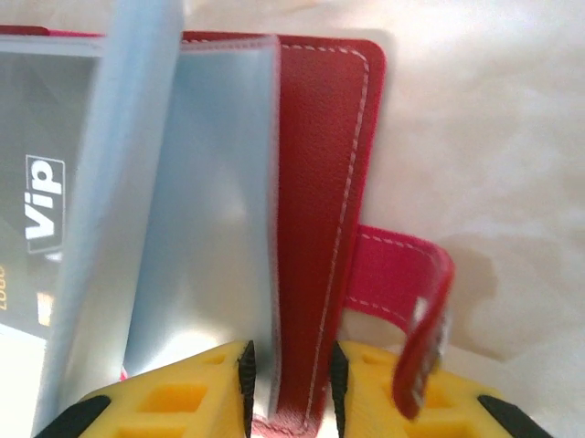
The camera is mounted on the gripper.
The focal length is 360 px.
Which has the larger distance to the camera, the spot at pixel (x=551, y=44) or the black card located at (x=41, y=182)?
the black card located at (x=41, y=182)
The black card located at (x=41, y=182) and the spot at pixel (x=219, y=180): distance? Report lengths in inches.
approx. 2.2 in
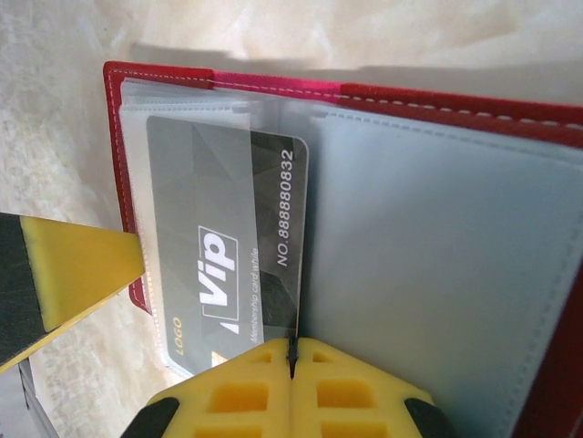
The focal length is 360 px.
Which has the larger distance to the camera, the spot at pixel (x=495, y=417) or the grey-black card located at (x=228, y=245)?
the grey-black card located at (x=228, y=245)
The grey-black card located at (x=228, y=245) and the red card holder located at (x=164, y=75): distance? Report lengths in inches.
approx. 2.5 in
